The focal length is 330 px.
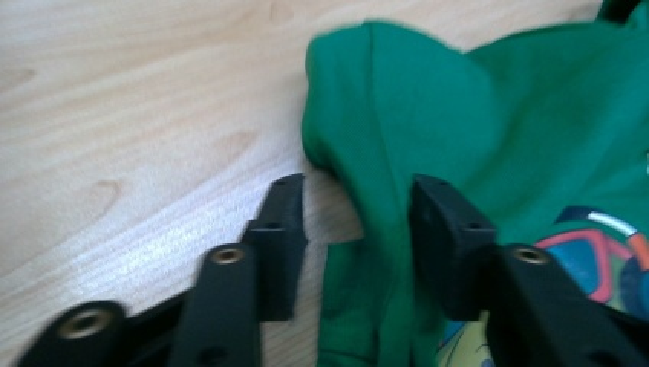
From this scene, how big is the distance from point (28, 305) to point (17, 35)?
11.2cm

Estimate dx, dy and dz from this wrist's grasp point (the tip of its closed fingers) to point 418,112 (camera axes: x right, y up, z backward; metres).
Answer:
(0.023, 0.032, -0.005)

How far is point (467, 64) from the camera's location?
0.134 m

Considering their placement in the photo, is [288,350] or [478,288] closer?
[478,288]

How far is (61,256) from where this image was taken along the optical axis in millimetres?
104

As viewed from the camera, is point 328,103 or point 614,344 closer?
point 614,344

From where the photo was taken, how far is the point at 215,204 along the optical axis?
0.378 feet

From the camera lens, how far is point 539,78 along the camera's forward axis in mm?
131

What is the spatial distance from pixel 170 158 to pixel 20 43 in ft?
0.279

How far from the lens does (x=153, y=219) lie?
11.1 centimetres

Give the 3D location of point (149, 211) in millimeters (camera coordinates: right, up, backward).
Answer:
(-59, -10, -112)

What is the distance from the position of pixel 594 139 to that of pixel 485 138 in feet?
0.103

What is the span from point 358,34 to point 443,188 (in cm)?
7.3

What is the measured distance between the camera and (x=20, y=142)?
11.8cm

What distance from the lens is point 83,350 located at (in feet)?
0.161

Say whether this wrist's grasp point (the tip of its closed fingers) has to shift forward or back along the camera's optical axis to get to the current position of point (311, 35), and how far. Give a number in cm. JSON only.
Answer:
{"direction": "forward", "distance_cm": 4.0}

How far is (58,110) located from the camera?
0.125 m

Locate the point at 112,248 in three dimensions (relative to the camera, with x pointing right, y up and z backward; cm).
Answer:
(-6.8, -2.1, -10.6)

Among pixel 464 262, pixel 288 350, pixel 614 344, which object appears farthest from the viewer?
pixel 288 350

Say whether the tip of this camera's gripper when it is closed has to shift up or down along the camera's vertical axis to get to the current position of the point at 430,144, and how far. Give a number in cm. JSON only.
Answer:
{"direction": "up", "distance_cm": 2.0}

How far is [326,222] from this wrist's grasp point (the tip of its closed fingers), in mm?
13

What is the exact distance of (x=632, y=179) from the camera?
11.4 centimetres

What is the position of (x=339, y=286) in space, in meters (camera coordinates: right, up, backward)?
(0.004, -0.028, -0.091)

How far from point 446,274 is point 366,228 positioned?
0.027 meters

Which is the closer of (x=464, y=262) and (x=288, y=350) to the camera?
(x=464, y=262)

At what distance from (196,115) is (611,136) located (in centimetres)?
14.6

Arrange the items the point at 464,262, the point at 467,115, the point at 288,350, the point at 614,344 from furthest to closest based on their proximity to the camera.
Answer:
the point at 467,115 → the point at 288,350 → the point at 464,262 → the point at 614,344
